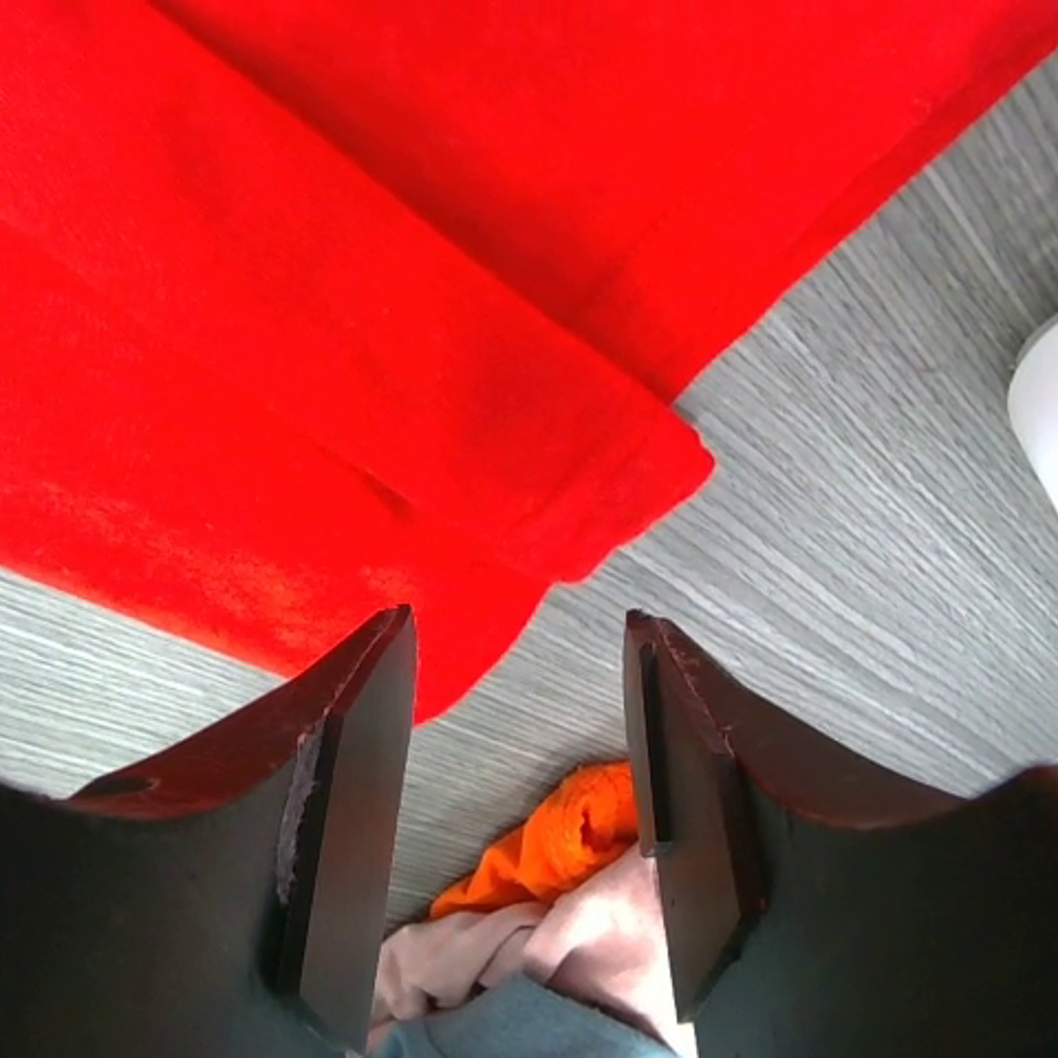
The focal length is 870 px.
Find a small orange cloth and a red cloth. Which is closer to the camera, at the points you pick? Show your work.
Small orange cloth: pixel (583, 827), depth ≈ 22.5 cm
Red cloth: pixel (263, 320), depth ≈ 13.6 cm
Depths: 13.6 < 22.5
Closer to the camera: red cloth
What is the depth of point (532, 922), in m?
0.23
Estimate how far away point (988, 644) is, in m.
0.25
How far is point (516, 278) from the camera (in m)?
0.14
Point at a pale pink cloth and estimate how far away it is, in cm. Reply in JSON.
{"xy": [596, 948], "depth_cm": 21.6}
